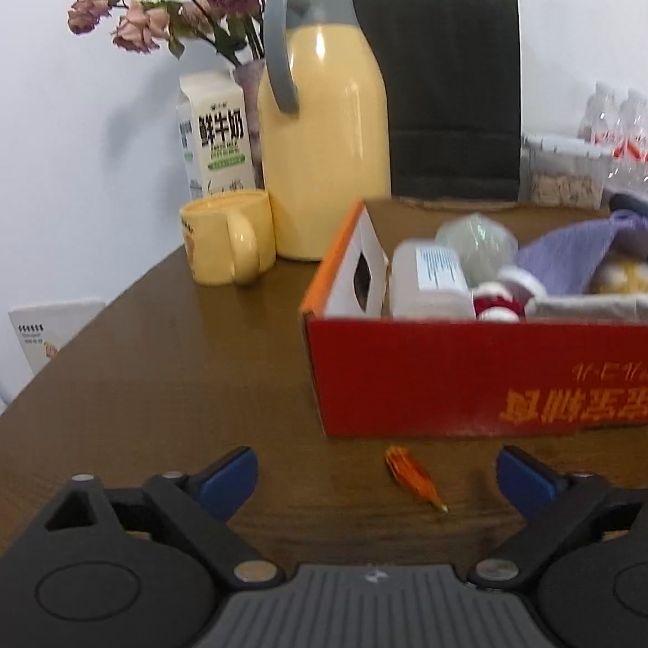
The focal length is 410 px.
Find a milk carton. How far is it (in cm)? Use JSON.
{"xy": [213, 126], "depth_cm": 42.0}
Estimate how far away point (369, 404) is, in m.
0.190
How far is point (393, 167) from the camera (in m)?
0.504
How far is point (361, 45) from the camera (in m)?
0.338
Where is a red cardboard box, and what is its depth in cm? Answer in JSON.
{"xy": [385, 377], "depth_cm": 18.0}
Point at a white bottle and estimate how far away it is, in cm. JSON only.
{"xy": [428, 285], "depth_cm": 20.4}
